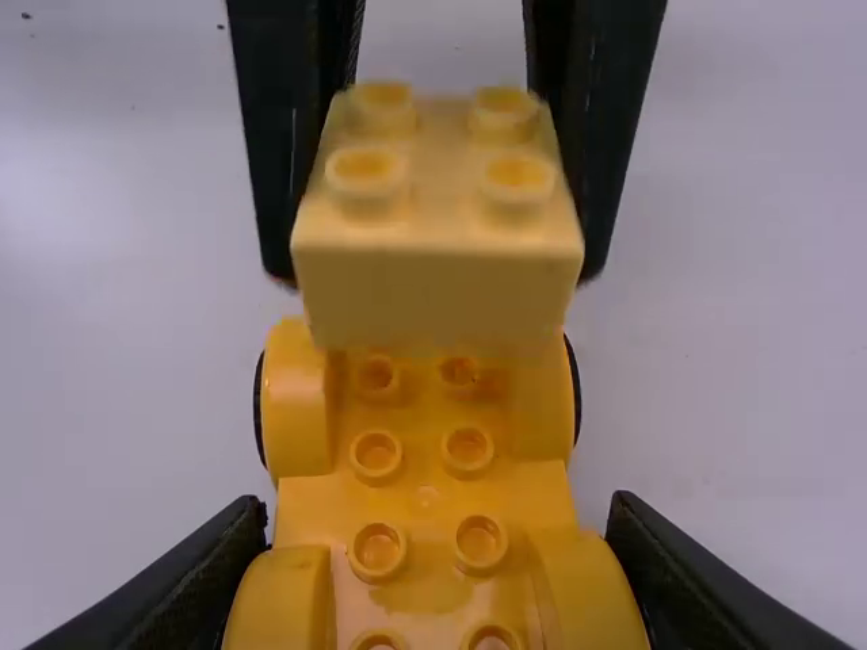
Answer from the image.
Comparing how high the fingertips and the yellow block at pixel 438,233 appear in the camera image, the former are lower.
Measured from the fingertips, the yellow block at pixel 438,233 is 2.3 in away.
